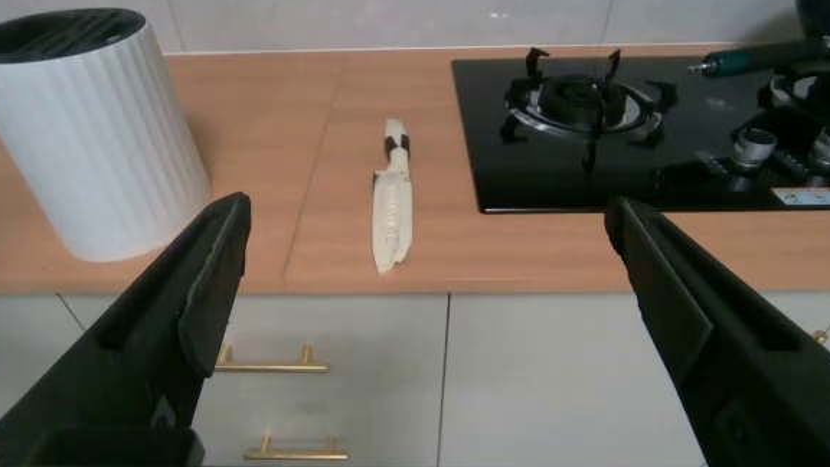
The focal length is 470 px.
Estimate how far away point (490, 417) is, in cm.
73.2
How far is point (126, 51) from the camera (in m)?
0.390
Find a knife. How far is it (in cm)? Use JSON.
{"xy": [392, 214], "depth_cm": 50.6}
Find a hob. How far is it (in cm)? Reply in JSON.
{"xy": [630, 133], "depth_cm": 65.3}
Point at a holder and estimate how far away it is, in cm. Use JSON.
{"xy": [82, 133], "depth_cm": 38.6}
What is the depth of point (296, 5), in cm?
86.4
